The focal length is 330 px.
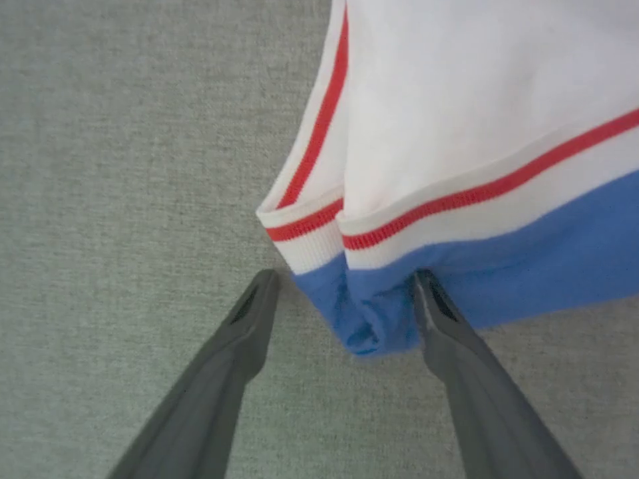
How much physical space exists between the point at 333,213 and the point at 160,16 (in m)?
0.094

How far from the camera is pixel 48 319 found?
0.117 metres

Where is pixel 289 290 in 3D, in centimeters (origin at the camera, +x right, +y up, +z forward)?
(-1.0, -1.7, 10.7)

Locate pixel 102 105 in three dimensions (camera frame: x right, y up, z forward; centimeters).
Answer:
(-7.3, 4.5, 11.9)

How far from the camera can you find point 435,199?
0.294ft

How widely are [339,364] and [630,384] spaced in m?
0.097

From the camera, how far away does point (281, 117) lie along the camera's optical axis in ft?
0.361

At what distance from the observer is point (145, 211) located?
0.372 feet

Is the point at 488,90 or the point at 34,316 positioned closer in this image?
the point at 488,90

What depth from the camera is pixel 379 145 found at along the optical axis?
0.308ft

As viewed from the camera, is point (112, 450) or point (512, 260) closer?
point (512, 260)

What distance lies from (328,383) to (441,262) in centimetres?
5.4

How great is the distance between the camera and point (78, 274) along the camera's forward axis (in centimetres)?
11.6

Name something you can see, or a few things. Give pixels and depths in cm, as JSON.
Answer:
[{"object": "garment", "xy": [532, 100], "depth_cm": 9.0}]

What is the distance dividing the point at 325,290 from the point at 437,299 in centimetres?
3.2

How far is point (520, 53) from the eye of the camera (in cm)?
8.9

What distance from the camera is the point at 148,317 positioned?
0.112 metres

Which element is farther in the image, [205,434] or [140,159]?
[140,159]
